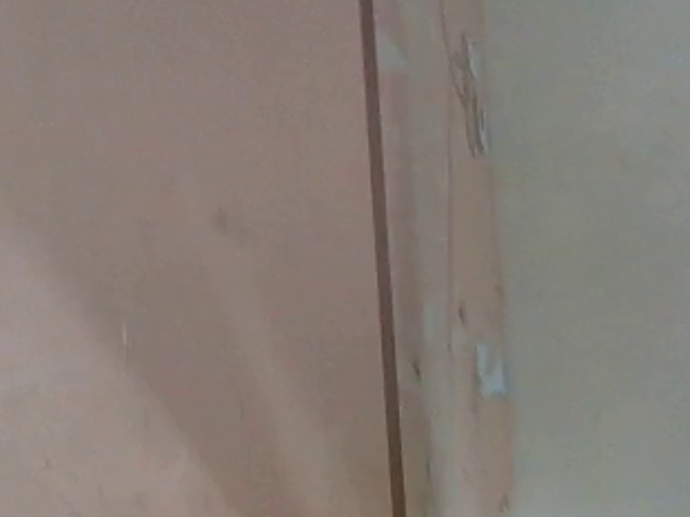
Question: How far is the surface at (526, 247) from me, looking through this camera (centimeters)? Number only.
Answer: 17.4

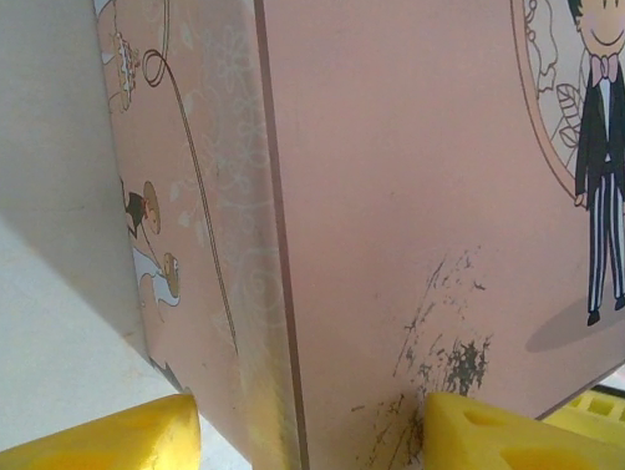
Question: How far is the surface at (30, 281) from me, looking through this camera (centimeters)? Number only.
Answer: 12.7

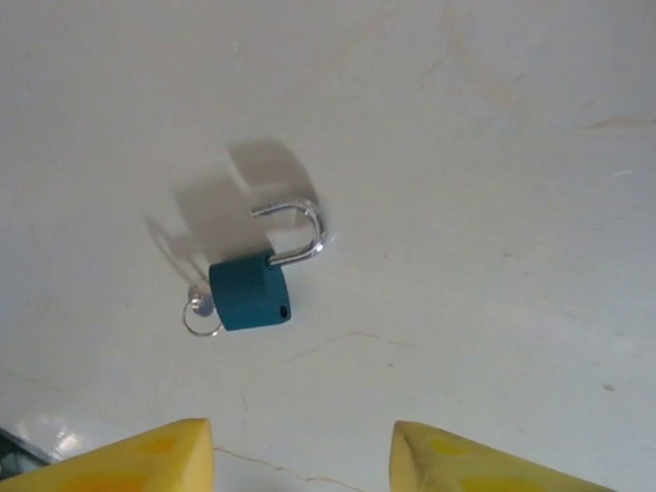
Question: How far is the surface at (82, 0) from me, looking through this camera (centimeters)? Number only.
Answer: 17.5

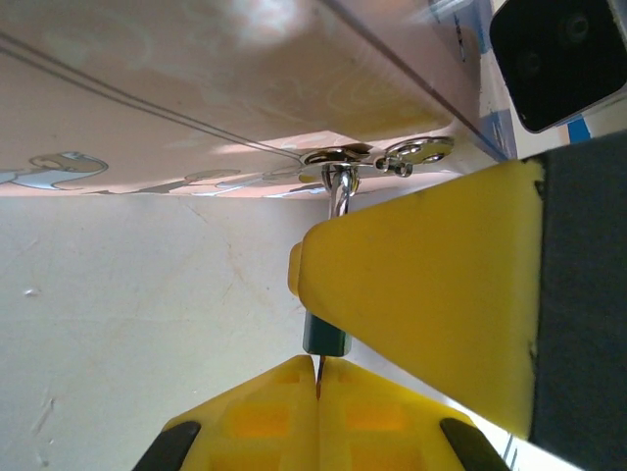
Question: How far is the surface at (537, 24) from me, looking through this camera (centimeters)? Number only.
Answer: 11.2

